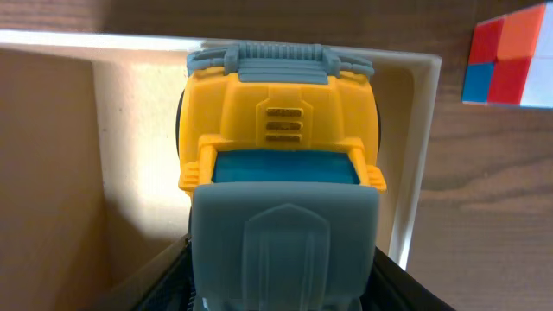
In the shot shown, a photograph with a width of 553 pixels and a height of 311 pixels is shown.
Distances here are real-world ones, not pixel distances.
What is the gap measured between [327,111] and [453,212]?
0.632 ft

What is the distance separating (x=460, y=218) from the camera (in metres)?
0.212

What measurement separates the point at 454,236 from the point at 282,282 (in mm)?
207

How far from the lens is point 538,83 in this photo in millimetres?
140

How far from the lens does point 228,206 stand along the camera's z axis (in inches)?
2.36

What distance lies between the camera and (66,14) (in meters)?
0.185

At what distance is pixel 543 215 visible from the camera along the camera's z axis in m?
0.210

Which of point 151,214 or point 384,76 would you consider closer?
point 384,76

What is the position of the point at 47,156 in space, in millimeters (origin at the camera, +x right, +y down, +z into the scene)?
(-125, 1, 154)

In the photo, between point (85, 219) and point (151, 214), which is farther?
point (151, 214)

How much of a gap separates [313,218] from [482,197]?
20.9 centimetres

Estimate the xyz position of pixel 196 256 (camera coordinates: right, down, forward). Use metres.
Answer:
(-0.018, 0.023, 0.063)

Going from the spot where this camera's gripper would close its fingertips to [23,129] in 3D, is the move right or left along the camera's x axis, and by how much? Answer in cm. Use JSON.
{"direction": "left", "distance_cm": 12.4}

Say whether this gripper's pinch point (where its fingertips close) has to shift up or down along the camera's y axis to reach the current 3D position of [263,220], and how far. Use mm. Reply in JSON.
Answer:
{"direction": "up", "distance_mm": 21}

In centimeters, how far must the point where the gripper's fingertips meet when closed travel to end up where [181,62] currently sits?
14.5

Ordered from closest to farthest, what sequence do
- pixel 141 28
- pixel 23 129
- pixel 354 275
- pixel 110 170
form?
pixel 354 275 < pixel 23 129 < pixel 141 28 < pixel 110 170

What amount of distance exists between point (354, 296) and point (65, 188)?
0.583ft

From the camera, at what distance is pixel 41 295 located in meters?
0.156

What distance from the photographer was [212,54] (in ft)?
0.270

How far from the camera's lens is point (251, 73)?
77 mm

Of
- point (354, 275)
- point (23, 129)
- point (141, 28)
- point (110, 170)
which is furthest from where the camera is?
point (110, 170)

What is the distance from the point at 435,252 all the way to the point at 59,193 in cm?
26.6

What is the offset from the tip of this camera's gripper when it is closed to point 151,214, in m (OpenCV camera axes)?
(-0.095, 0.012, 0.122)

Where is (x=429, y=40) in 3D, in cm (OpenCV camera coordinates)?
(10.3, -7.6, 18.4)

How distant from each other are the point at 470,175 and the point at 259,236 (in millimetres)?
205

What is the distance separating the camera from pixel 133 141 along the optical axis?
20.4 cm

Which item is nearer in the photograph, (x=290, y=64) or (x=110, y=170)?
(x=290, y=64)
